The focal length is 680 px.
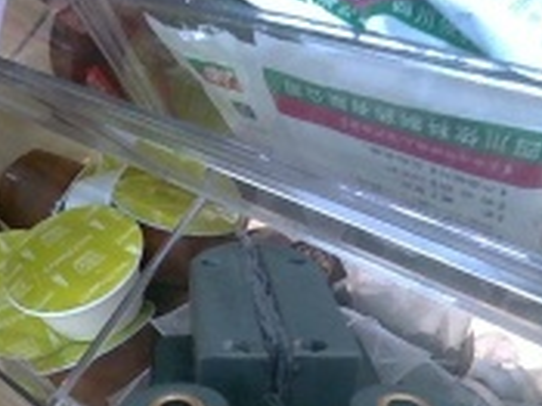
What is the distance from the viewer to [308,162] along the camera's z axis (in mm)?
164

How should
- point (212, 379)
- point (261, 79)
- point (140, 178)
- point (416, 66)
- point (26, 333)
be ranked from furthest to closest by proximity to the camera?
point (140, 178) → point (26, 333) → point (261, 79) → point (416, 66) → point (212, 379)

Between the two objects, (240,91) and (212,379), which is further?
(240,91)

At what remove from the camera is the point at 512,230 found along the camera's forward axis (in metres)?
0.132

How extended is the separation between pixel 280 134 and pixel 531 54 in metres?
0.057

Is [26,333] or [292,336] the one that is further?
[26,333]

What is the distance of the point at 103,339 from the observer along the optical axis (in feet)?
0.699

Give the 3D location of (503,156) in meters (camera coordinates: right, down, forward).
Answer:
(0.040, -0.008, 0.123)

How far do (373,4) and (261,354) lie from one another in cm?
8.1

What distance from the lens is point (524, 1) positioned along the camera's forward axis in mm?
129

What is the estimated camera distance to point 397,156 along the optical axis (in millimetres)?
139

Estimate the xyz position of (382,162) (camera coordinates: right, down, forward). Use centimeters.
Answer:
(2.2, -0.8, 14.2)

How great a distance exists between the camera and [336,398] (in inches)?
3.19

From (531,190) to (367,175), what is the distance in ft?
0.107

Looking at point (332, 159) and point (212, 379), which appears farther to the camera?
point (332, 159)

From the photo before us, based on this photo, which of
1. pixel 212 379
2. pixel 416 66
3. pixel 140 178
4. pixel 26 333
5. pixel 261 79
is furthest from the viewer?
pixel 140 178

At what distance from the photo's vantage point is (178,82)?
0.171 metres

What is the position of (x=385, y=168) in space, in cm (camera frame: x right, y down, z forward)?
(2.2, -0.7, 14.0)

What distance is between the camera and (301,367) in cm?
8.0

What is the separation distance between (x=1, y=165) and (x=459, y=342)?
8.20 inches

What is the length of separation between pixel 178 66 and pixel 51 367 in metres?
0.119

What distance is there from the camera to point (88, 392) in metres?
0.224

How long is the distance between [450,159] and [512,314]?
4.9 centimetres
